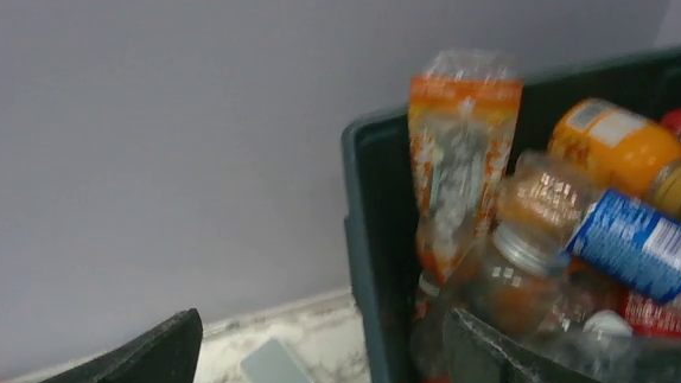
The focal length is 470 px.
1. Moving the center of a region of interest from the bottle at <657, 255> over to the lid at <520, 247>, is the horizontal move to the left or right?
left
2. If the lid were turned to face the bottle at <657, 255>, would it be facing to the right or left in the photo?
right
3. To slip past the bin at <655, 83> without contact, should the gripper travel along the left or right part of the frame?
left
